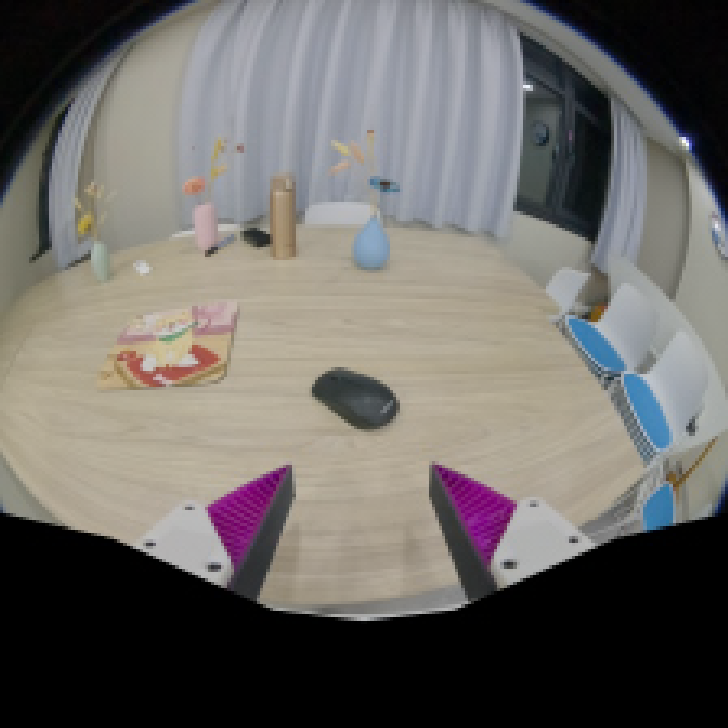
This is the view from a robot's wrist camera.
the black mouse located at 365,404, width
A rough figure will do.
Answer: ~5 centimetres
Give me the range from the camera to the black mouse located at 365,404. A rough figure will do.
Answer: ~32 centimetres
